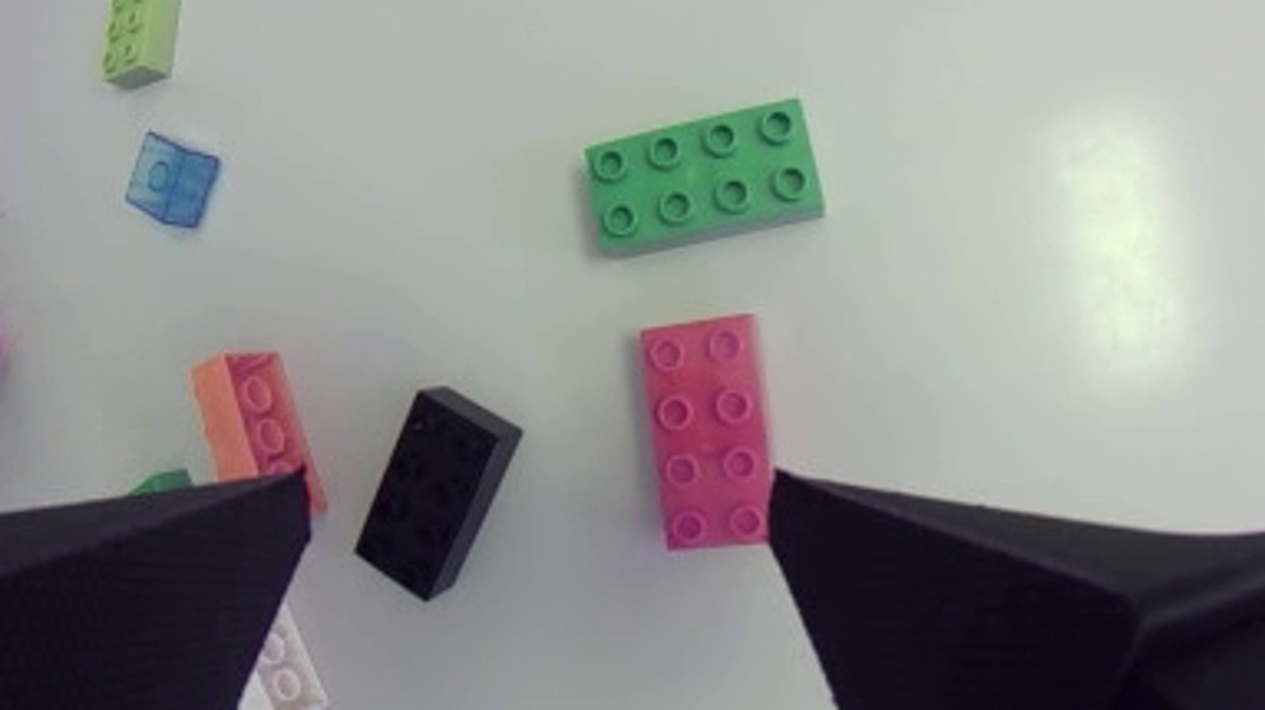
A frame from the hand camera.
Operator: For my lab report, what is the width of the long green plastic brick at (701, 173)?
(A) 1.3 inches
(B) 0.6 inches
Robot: (A) 1.3 inches
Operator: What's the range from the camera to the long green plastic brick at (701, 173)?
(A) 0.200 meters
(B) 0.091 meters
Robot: (A) 0.200 meters
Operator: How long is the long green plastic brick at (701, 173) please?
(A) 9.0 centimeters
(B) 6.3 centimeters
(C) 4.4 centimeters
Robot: (B) 6.3 centimeters
